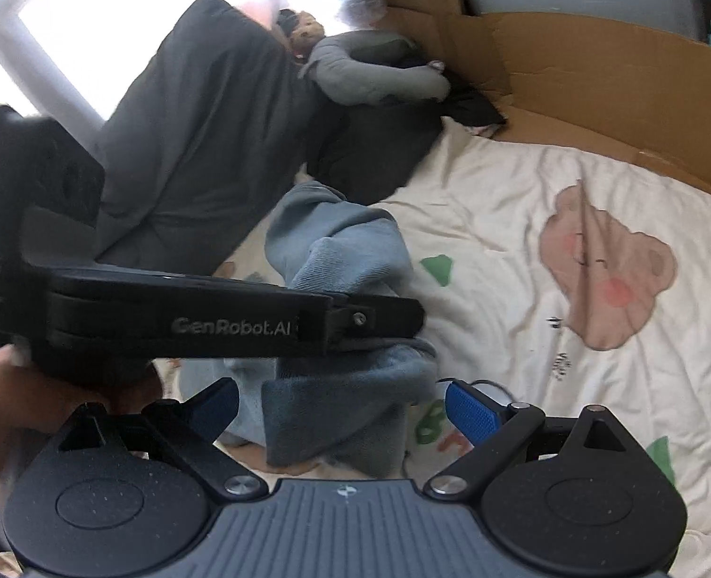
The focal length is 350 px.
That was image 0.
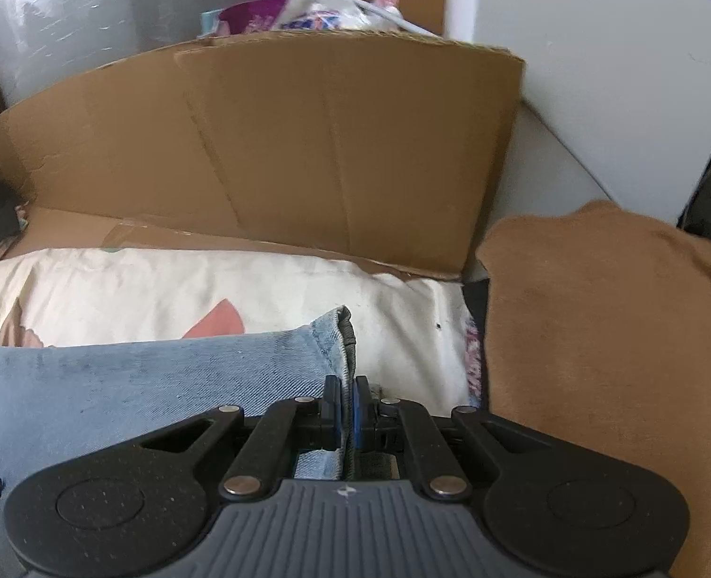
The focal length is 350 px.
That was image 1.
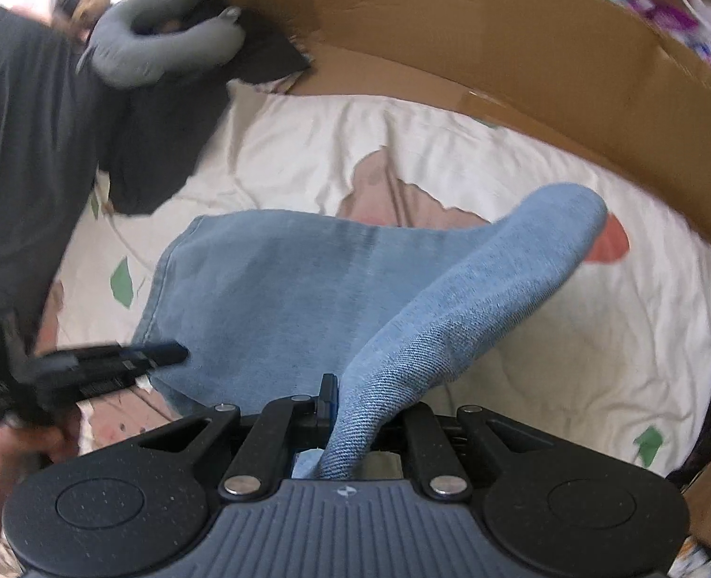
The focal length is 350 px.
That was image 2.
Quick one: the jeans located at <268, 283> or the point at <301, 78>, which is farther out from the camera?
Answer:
The point at <301, 78>
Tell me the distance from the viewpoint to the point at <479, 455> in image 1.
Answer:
About 6.8 centimetres
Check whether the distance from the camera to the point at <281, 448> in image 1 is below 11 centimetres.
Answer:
Yes
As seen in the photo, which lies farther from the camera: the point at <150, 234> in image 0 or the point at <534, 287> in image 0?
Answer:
The point at <150, 234> in image 0
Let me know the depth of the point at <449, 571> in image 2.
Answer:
About 3.7 centimetres
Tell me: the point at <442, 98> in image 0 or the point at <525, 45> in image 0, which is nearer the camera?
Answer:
The point at <525, 45> in image 0
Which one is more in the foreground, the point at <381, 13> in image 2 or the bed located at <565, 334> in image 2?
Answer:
The bed located at <565, 334> in image 2
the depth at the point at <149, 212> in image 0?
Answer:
About 59.2 centimetres
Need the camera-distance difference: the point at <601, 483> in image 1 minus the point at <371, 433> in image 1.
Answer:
About -4.3 centimetres
